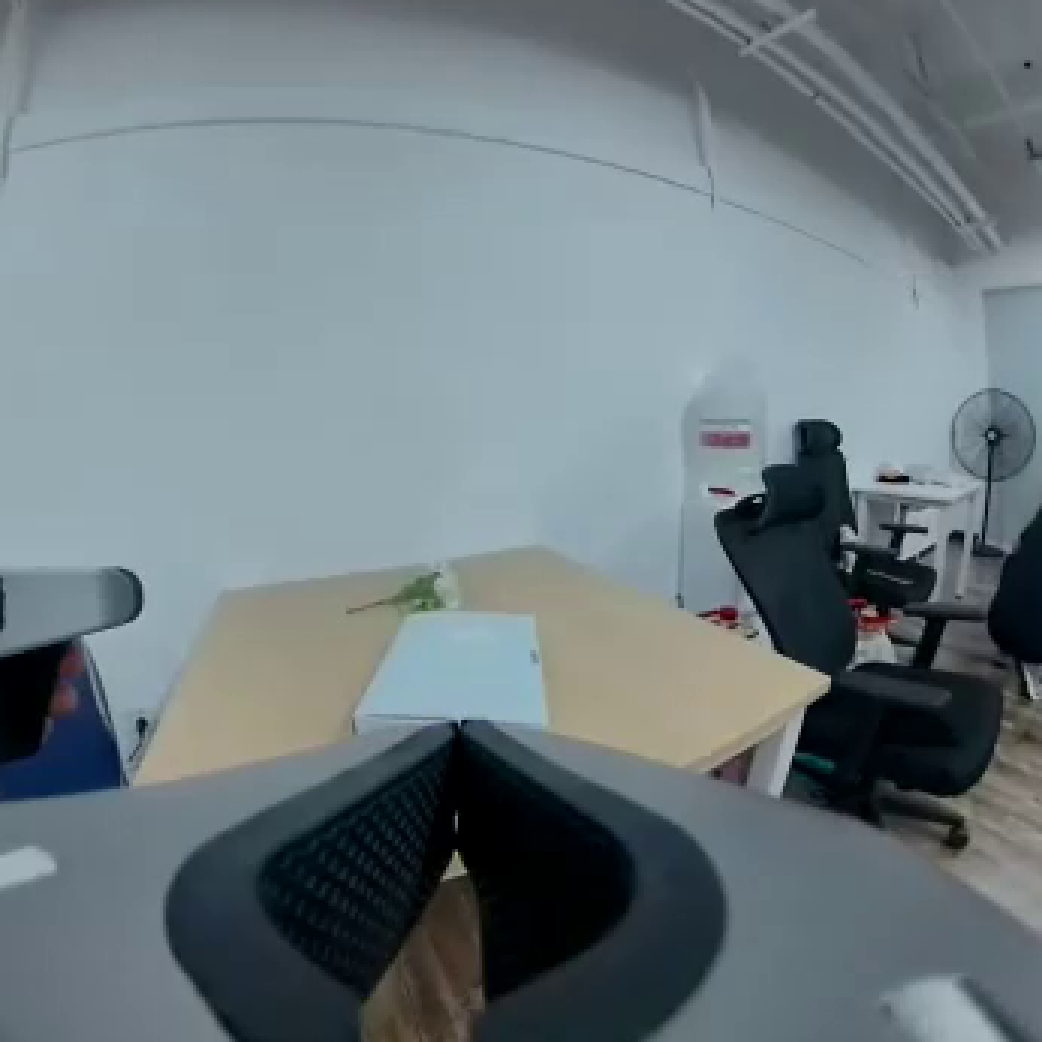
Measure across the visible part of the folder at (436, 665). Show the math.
True span ≈ 23.6 cm
Edge pixels: (376, 667), (539, 664)
Span in the image = √((539 - 376)² + (667 - 664)²) = 163 px
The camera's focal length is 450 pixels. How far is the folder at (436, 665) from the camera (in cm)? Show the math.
Depth = focal length × true span / span in the image = 450 × 23.6 / 163 = 65.2 cm
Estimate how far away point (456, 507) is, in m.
1.353
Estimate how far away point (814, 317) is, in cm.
181.9
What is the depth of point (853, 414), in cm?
200.3
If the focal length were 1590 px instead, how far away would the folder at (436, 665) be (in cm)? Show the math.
Depth = focal length × true span / span in the image = 1590 × 23.6 / 163 = 230.2 cm
